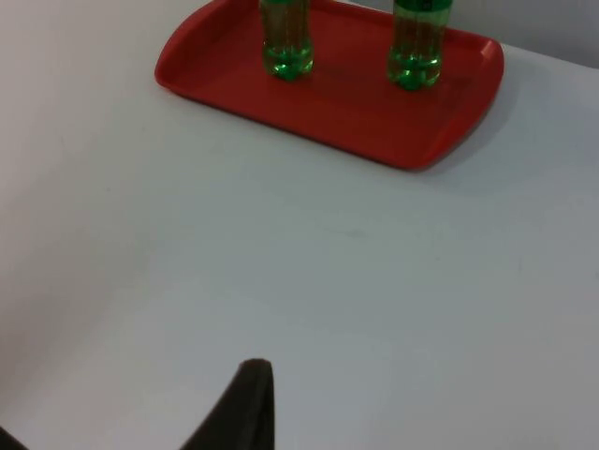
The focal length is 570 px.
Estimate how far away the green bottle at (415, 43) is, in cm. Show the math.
Real size ≈ 5.2 cm
Opposite edges: (393, 41), (442, 46)
Size in pixels = √((442 - 393)² + (46 - 41)²) = 49 px
Distance = focal length × real size / size in pixels = 570 × 5.2 / 49 = 60.5 cm
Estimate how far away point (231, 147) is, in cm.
60.1
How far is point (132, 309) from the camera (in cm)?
47.2
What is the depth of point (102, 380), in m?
0.431
